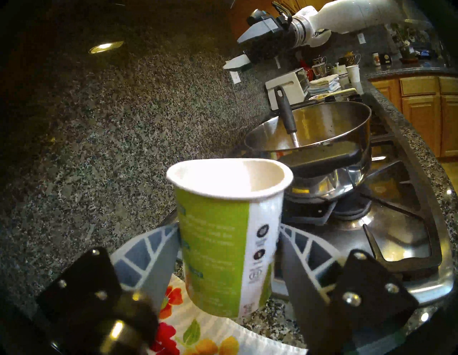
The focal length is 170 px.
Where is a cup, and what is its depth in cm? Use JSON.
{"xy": [222, 235], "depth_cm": 8.1}
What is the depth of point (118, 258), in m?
0.068
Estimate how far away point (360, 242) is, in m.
0.196
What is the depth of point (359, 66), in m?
1.463
